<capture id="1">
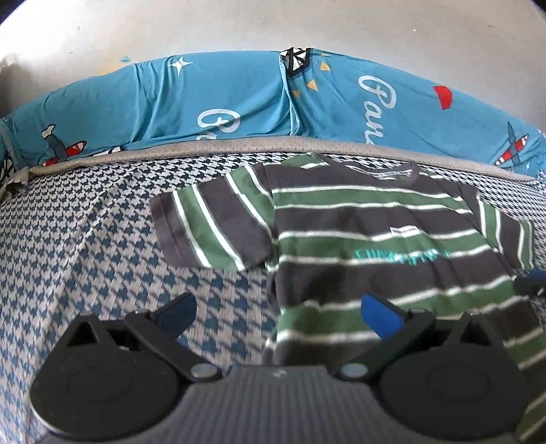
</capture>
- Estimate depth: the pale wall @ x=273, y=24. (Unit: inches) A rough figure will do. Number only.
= 15
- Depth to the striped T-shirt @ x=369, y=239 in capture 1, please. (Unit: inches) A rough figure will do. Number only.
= 11
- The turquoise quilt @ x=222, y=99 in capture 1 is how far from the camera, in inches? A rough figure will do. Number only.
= 15
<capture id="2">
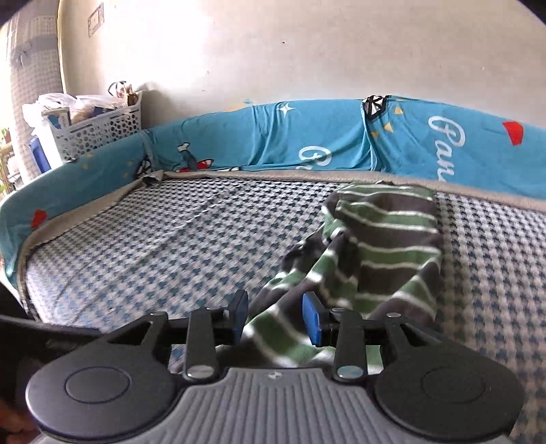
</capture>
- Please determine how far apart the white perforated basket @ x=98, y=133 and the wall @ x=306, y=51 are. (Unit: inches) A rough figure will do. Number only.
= 27
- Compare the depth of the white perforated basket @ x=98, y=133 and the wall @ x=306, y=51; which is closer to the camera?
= wall
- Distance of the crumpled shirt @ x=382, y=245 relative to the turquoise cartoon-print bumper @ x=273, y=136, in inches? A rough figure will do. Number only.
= 16
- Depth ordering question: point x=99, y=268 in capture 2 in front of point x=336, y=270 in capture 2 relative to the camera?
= no
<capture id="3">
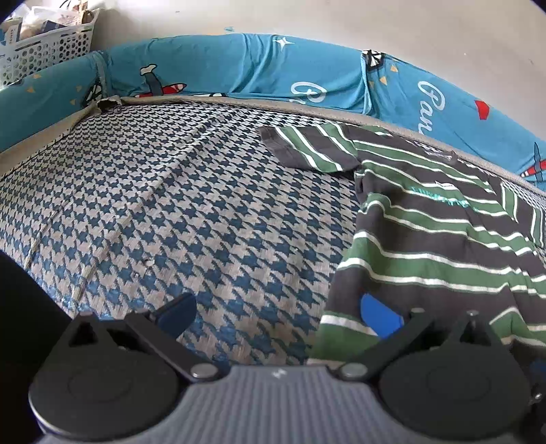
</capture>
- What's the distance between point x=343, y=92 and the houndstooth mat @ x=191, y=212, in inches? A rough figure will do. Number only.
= 17
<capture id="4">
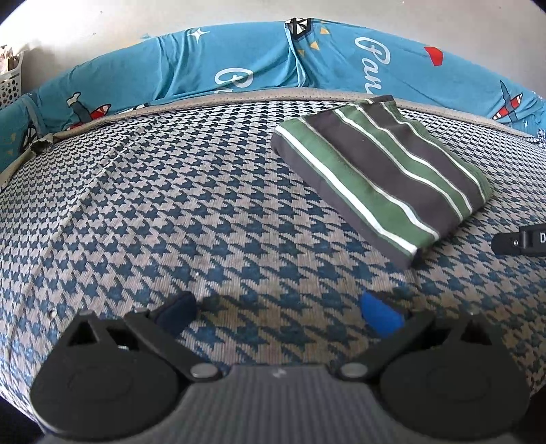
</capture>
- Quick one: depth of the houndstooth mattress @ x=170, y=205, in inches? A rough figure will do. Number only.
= 9
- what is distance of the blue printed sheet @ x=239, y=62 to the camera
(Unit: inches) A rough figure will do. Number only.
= 16
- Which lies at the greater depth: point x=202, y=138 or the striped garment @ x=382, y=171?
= point x=202, y=138
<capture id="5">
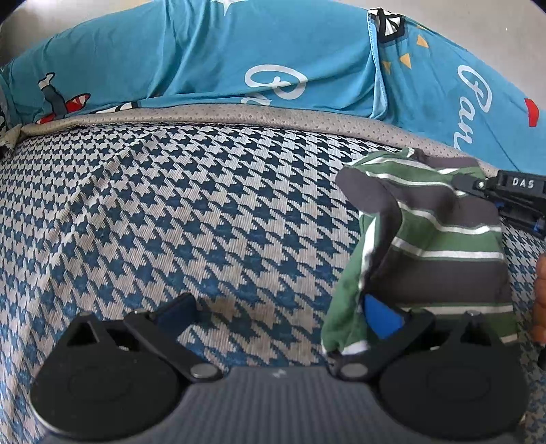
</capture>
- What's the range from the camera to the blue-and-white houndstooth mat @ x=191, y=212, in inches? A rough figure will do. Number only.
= 8
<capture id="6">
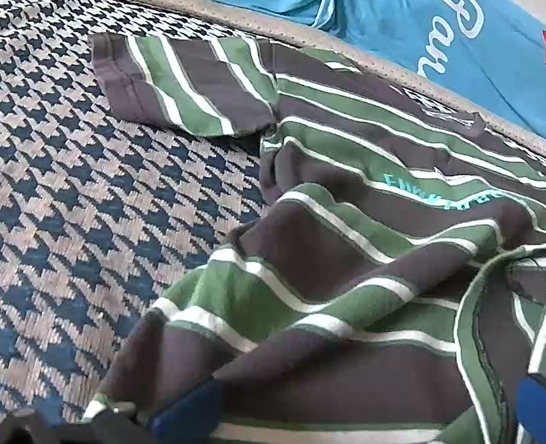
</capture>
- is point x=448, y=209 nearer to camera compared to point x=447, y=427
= no
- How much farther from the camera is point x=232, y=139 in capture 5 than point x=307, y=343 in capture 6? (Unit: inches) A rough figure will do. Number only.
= 3
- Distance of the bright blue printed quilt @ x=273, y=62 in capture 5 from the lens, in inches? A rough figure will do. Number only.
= 10
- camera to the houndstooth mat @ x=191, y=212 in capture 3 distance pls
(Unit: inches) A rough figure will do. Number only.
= 10
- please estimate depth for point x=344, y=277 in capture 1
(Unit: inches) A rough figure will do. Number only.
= 10
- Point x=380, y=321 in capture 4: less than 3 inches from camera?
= no
